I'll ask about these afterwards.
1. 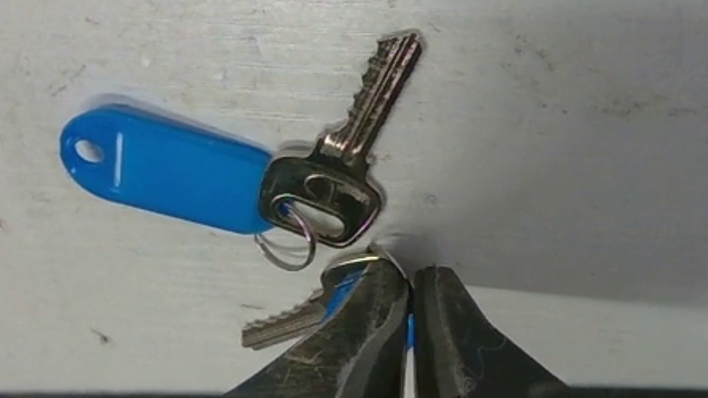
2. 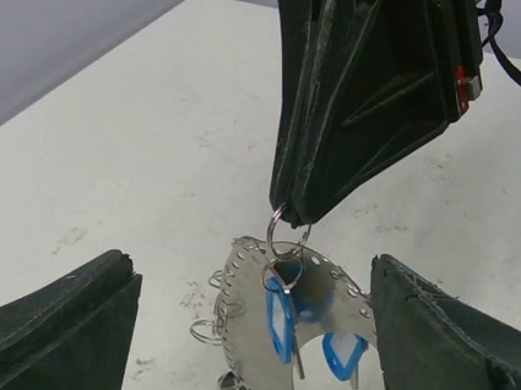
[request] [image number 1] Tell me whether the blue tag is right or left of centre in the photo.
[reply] left
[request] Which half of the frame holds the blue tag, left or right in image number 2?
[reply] right
